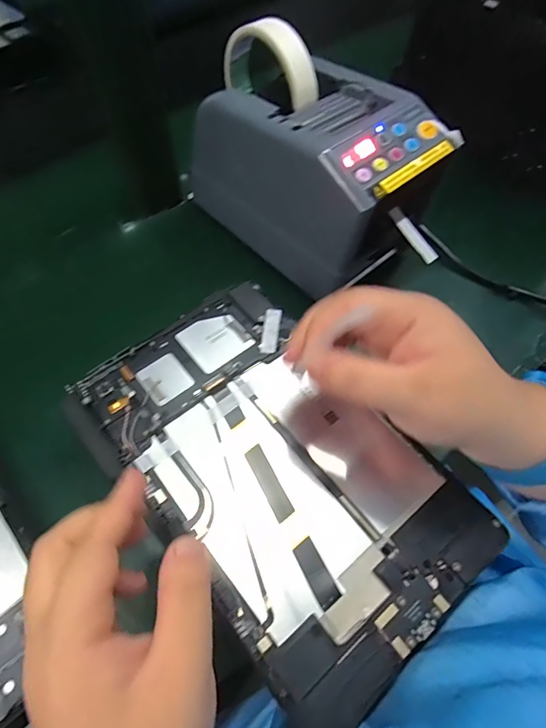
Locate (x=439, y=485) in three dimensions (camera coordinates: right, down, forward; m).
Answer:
(0.098, 0.072, 0.260)

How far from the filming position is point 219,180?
0.393 metres

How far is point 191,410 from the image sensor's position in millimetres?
282

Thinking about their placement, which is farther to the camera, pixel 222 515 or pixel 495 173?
pixel 495 173

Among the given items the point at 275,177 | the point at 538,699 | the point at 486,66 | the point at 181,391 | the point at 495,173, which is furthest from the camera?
the point at 495,173

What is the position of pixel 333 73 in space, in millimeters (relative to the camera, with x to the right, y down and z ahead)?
(48, -232, 351)

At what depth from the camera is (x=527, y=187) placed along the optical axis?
1.669 ft

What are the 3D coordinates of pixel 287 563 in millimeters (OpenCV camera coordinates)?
(8, 108, 238)

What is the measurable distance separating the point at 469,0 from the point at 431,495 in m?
0.477

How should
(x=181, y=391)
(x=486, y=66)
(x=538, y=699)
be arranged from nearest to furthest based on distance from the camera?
(x=538, y=699), (x=181, y=391), (x=486, y=66)

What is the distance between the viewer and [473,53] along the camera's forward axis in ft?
1.493

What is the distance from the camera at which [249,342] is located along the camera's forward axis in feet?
1.014

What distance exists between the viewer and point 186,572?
177 millimetres

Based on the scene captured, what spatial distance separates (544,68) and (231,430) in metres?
0.464

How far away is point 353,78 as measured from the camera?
34.4 cm

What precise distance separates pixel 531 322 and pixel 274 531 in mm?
304

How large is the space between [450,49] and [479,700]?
567 mm

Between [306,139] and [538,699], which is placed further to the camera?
[306,139]

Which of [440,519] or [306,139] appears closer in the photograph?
[440,519]

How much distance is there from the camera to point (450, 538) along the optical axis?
24.4 centimetres

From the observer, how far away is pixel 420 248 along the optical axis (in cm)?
32.3

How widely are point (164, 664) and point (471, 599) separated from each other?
0.644 feet

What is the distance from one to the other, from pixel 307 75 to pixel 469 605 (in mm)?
378
